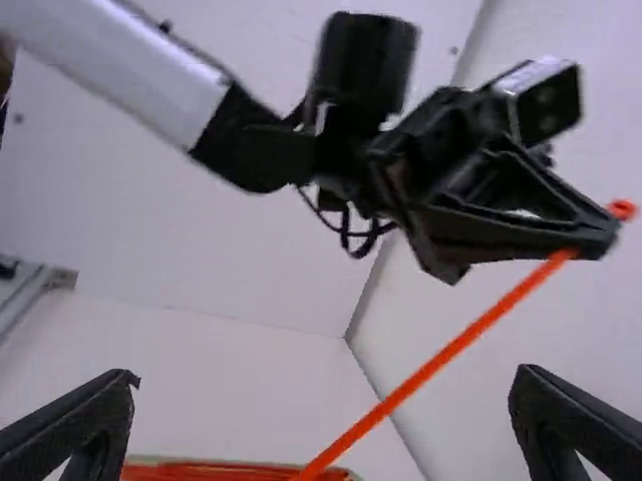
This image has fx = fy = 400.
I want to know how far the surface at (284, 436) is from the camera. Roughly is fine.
62 centimetres, roughly.
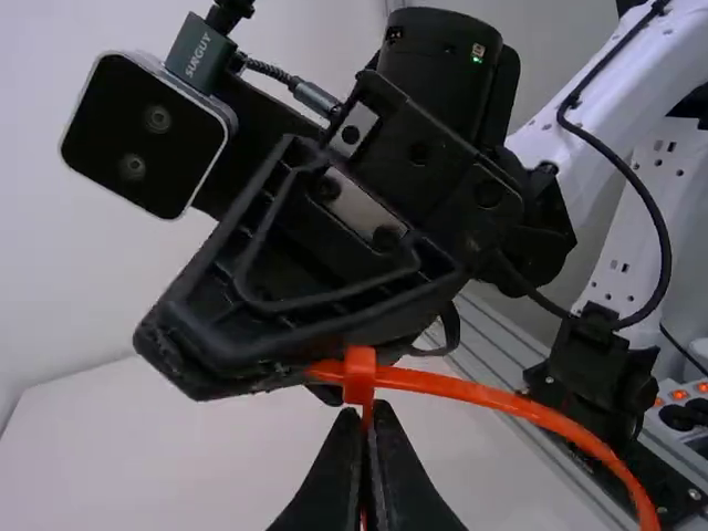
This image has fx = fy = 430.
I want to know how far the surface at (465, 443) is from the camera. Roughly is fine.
55 centimetres, roughly.
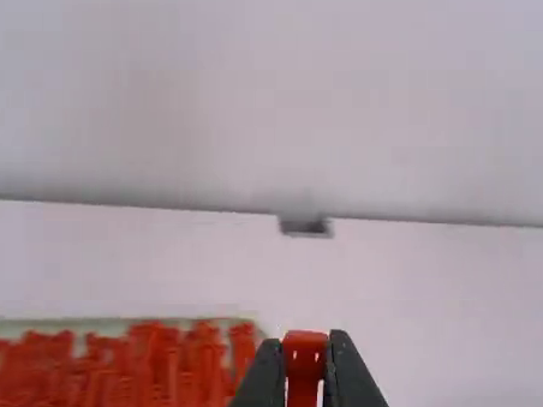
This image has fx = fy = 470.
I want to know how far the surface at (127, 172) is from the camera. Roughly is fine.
49 centimetres, roughly.
